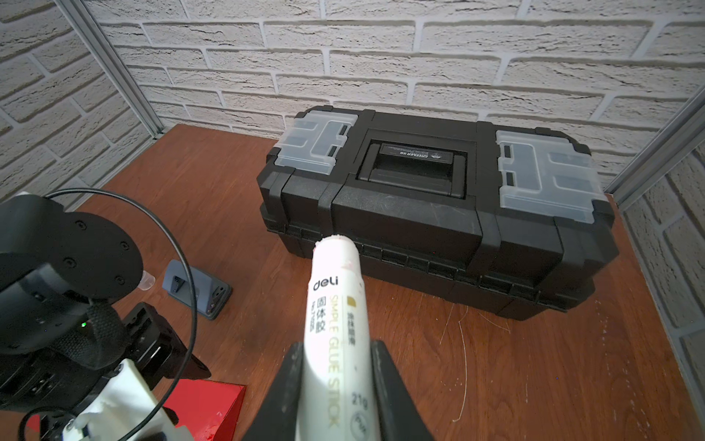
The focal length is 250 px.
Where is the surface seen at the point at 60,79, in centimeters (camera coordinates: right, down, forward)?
(-68.6, -31.2, 60.5)

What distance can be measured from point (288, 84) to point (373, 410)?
609mm

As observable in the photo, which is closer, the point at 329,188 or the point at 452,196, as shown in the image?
the point at 452,196

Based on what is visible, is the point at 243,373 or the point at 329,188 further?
the point at 243,373

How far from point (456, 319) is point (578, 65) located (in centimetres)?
40.5

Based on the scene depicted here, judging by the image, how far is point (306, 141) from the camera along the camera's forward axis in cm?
34.9

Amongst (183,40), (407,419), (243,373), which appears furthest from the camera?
(183,40)

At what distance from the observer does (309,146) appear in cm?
34.1

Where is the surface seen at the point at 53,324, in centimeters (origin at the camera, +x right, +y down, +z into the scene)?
(-17.4, 6.1, 15.0)

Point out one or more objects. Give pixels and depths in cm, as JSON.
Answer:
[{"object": "glue stick", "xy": [335, 290], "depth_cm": 9.5}, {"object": "black toolbox", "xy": [419, 213], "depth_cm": 26.7}]

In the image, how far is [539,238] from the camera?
0.24m

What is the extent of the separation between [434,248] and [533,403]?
0.22 metres

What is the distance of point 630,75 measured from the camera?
0.37 metres

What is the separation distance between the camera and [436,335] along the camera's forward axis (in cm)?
35.1

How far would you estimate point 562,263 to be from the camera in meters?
0.23

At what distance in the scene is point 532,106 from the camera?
43.4 cm

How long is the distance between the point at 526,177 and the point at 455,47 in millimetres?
259

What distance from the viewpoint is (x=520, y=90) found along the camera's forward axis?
423 millimetres
